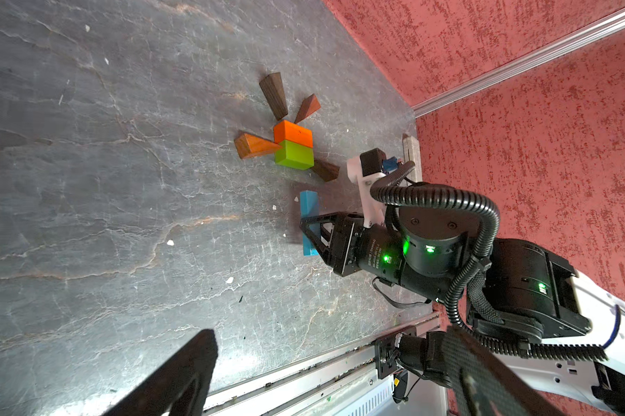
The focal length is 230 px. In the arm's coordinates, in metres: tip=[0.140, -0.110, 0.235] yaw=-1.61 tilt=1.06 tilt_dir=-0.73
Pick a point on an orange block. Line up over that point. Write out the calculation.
Orange block: pixel (288, 132)
Where the gripper would land: (164, 300)
Error right in the picture ≈ 0.122 m
Error up in the picture ≈ 0.227 m
Picture right, in the arm's axes = (cos(yaw), sin(yaw)) = (cos(-1.61), sin(-1.61)) = (-0.039, -0.999)
Picture up, in the arm's axes = (-sin(yaw), cos(yaw)) = (0.999, -0.039)
Move = error right × picture right + error up × picture up = 0.122 × (-0.039, -0.999) + 0.227 × (0.999, -0.039) = (0.222, -0.131) m
New position = tip + move = (0.140, -0.110) + (0.222, -0.131) = (0.362, -0.241) m
Distance to move = √(0.222² + (-0.131)²) = 0.258 m
Already lined up (within 0.02 m)? 0.258 ≥ 0.02, so no
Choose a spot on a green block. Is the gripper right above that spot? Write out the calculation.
Green block: pixel (295, 156)
Where the gripper would land: (164, 300)
Error right in the picture ≈ 0.139 m
Error up in the picture ≈ 0.194 m
Picture right, in the arm's axes = (cos(yaw), sin(yaw)) = (cos(-1.61), sin(-1.61)) = (-0.039, -0.999)
Picture up, in the arm's axes = (-sin(yaw), cos(yaw)) = (0.999, -0.039)
Move = error right × picture right + error up × picture up = 0.139 × (-0.039, -0.999) + 0.194 × (0.999, -0.039) = (0.188, -0.146) m
New position = tip + move = (0.140, -0.110) + (0.188, -0.146) = (0.328, -0.256) m
Distance to move = √(0.188² + (-0.146)²) = 0.238 m
Lined up (within 0.02 m)? 0.238 ≥ 0.02, so no
